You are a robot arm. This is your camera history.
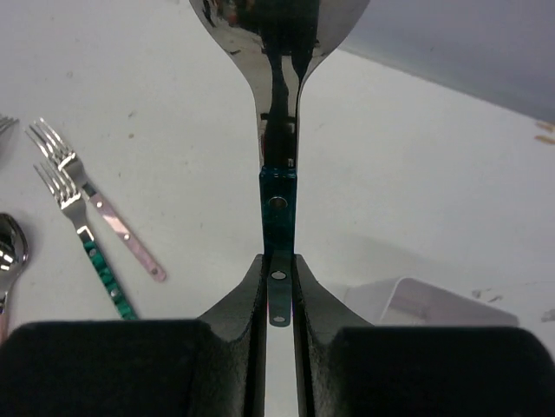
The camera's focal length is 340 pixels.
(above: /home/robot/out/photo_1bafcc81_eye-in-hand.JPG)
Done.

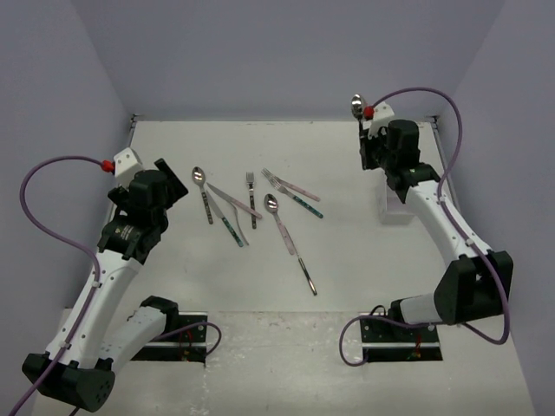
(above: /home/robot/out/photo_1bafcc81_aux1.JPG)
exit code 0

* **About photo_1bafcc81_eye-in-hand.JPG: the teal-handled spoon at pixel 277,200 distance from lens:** 4.3 inches.
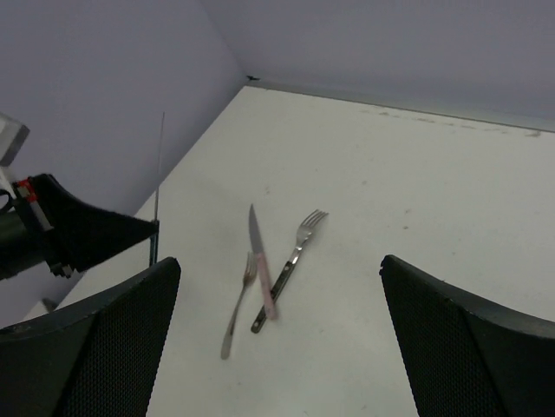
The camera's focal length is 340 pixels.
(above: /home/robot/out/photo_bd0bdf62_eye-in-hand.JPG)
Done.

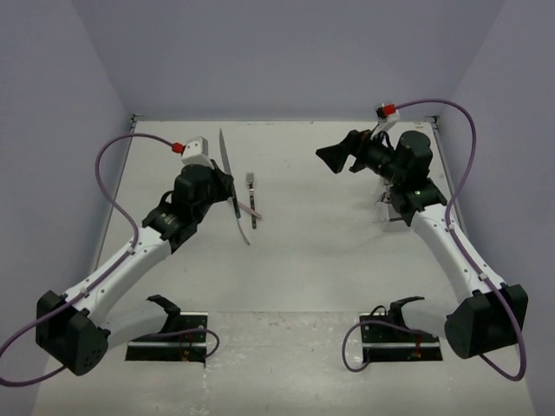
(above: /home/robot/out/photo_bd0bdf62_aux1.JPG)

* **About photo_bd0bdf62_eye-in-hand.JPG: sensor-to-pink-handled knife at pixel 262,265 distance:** 21.1 inches.
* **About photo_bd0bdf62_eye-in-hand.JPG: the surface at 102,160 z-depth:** 29.3 inches.
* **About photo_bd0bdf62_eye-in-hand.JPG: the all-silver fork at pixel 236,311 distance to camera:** 20.5 inches.
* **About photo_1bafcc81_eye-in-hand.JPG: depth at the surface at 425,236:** 15.5 inches.
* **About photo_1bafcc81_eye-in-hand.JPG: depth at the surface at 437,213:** 15.8 inches.
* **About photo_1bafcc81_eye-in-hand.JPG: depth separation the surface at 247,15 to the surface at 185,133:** 12.3 inches.
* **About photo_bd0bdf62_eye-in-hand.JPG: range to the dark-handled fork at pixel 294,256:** 20.5 inches.
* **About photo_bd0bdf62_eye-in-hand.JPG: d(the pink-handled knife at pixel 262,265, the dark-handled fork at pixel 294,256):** 2.2 inches.
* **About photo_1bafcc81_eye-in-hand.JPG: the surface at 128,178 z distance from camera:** 14.7 inches.
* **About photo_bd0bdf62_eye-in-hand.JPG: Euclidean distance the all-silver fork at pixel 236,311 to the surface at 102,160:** 18.7 inches.
